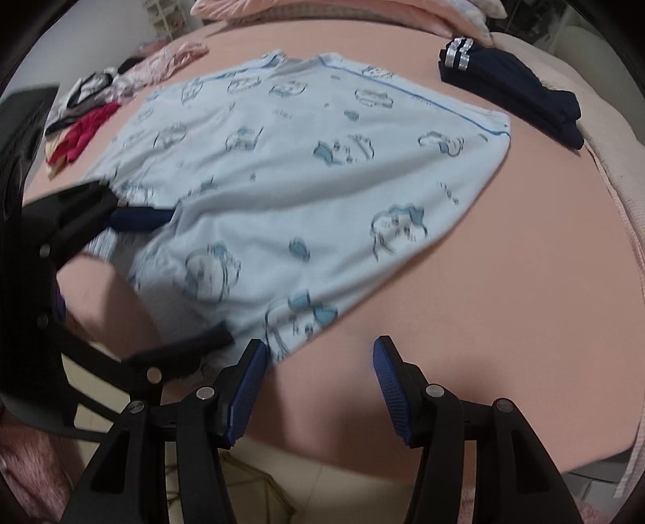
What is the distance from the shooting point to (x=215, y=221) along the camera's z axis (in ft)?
0.466

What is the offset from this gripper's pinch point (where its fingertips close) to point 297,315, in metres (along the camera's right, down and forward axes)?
(-0.014, -0.017, -0.006)

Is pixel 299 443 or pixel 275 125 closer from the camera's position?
pixel 299 443

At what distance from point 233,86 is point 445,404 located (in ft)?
1.150

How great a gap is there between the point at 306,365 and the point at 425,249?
0.292 ft

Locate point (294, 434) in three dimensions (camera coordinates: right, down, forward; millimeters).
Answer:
(-14, 76, 103)

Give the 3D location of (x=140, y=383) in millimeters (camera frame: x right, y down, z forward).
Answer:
(-75, 44, 75)

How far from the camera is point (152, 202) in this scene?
15.6cm

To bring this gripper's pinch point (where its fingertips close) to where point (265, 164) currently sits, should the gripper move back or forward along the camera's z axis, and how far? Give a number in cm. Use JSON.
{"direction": "forward", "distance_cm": 2.7}

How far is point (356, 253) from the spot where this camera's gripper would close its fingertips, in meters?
0.051

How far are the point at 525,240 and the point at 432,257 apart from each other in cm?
8.0

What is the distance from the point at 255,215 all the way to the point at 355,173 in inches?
2.65

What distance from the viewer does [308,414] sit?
10.6cm

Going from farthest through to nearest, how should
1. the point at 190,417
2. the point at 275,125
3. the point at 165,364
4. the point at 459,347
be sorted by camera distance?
1. the point at 275,125
2. the point at 459,347
3. the point at 165,364
4. the point at 190,417

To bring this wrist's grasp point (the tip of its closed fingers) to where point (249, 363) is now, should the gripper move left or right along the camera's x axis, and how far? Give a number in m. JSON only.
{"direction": "left", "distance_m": 0.031}

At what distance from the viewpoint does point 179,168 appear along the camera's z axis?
0.166 meters

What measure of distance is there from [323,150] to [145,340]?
0.572 feet

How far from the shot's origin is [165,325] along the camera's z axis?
0.412ft

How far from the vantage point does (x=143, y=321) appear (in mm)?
130

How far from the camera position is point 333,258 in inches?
5.07

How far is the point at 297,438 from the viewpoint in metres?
0.102

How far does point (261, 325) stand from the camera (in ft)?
0.399

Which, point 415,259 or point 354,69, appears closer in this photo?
point 415,259

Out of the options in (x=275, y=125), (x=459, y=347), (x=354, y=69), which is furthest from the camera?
(x=354, y=69)

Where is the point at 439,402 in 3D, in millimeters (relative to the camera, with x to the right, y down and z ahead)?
(38, 41, 69)

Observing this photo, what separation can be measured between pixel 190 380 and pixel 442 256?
0.515 feet

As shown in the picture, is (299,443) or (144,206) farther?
(144,206)
